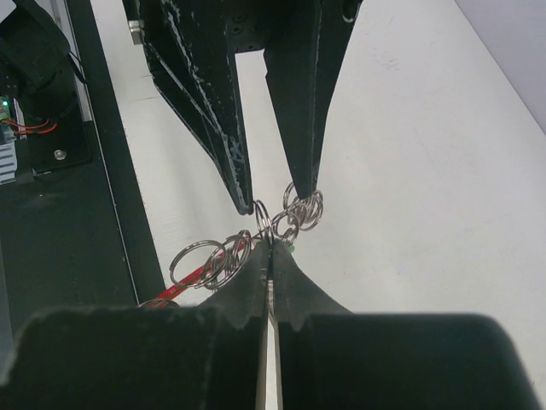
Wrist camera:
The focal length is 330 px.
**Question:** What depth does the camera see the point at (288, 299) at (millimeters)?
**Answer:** 84 mm

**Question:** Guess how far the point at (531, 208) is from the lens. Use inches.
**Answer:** 21.4 in

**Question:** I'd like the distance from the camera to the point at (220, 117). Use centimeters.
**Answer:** 12.6 cm

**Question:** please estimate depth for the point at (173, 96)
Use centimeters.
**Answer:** 15.3 cm

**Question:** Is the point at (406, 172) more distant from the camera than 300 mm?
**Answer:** yes

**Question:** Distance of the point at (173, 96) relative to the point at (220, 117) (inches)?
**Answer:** 1.6 in

